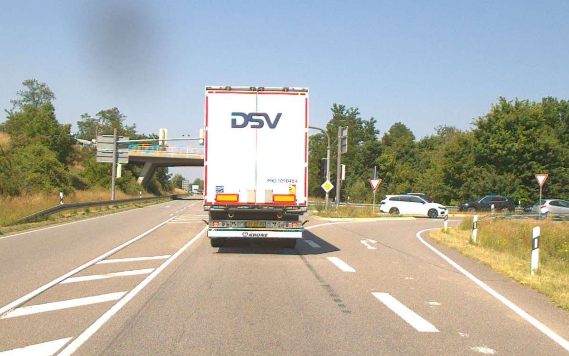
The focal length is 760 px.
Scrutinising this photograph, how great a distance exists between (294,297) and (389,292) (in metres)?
1.65

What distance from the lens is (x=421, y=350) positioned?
752 centimetres

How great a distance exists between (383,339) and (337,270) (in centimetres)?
710

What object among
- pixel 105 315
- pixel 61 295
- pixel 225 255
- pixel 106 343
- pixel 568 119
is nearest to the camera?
pixel 106 343

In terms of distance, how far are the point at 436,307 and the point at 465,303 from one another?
871mm

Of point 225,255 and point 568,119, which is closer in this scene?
point 225,255

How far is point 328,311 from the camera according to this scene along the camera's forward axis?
32.4 feet

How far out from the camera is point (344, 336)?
8199 mm

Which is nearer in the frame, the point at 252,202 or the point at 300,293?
the point at 300,293

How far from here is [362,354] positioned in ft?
23.9

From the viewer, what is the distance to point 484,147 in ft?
238

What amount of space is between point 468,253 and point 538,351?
43.6 ft

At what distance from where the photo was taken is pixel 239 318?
9.10m

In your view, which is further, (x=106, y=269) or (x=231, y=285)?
(x=106, y=269)

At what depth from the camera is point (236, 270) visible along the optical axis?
48.3ft

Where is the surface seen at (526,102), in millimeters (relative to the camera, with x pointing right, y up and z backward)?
(22394, 6678, -71264)

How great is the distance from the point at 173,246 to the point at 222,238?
1.35 metres

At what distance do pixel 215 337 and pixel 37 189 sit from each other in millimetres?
45845

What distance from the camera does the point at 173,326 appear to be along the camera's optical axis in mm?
8656

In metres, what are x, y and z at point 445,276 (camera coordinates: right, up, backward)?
(3.11, -1.80, -14.74)

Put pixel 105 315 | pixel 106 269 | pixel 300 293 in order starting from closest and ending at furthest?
pixel 105 315
pixel 300 293
pixel 106 269

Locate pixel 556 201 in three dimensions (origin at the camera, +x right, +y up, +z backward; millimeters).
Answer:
(19868, -1637, -56252)

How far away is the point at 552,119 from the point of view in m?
73.0
